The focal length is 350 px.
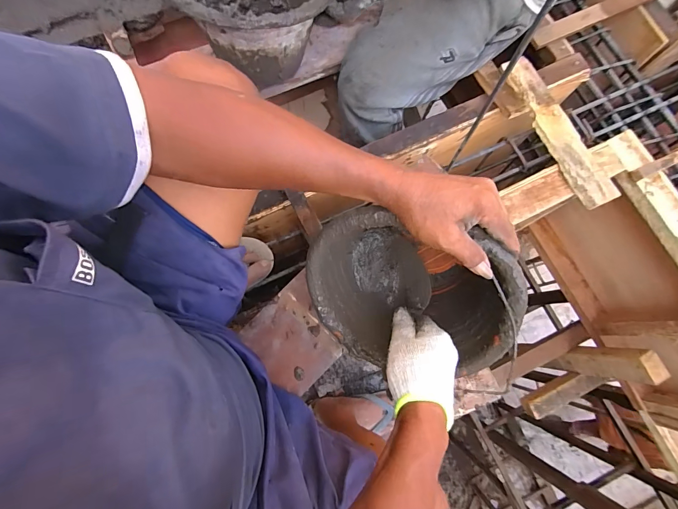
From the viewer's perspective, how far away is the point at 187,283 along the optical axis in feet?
1.25

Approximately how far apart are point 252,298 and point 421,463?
1.470ft

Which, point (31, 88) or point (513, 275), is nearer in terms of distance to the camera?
point (31, 88)

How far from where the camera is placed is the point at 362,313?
52.3 centimetres

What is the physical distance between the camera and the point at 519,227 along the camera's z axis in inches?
41.21

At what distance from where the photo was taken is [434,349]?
1.252 ft

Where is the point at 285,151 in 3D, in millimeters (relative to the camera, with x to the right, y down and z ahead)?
(-46, -89, 301)

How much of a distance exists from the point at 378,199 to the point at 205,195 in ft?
0.59

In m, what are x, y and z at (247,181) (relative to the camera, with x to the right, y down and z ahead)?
(-0.083, -0.066, 0.312)

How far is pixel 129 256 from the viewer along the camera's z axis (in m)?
0.36

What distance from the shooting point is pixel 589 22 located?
753 mm

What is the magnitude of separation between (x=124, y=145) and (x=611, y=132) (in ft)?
3.04

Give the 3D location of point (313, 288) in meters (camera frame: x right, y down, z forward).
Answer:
(-0.034, 0.045, 0.457)

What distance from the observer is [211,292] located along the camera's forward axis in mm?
401

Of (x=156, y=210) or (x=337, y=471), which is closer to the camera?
(x=156, y=210)

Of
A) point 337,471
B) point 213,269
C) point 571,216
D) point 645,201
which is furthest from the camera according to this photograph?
point 571,216

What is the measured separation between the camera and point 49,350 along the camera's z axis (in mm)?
207

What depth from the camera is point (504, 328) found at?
40.5cm

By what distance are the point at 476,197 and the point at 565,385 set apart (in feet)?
3.10

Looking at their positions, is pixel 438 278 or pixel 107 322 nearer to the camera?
pixel 107 322

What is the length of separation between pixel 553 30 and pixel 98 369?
988 mm

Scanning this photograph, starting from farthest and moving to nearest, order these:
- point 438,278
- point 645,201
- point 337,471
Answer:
point 645,201
point 438,278
point 337,471

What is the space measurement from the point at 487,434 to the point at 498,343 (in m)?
1.96
